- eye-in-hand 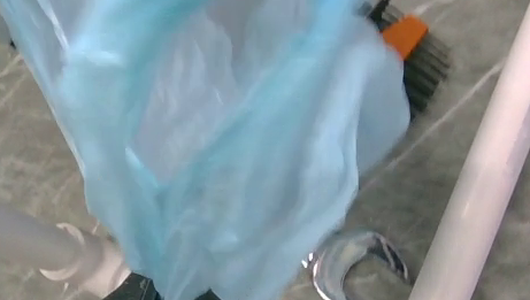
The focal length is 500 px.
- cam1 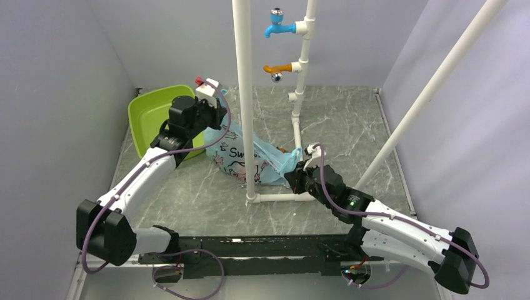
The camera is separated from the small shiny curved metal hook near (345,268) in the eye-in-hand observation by 10.9 inches.
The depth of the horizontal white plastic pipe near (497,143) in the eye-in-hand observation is 10.5 inches.
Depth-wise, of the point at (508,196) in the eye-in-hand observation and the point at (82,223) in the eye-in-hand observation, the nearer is the point at (508,196) in the eye-in-hand observation.
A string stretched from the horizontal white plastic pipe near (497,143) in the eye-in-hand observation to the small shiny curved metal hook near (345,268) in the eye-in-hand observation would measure 3.9 inches.
